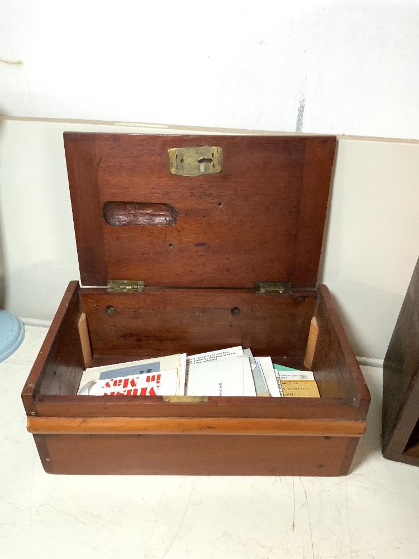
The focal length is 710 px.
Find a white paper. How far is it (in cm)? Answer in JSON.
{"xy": [138, 368], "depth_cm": 85.7}
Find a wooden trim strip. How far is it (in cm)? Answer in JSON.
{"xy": [195, 427], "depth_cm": 70.1}
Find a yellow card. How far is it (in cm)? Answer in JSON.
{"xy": [300, 388], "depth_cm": 84.5}
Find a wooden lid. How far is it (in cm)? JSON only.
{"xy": [198, 211], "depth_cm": 82.5}
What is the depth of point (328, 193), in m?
0.811
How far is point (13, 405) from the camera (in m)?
0.831
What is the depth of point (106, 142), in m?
0.785
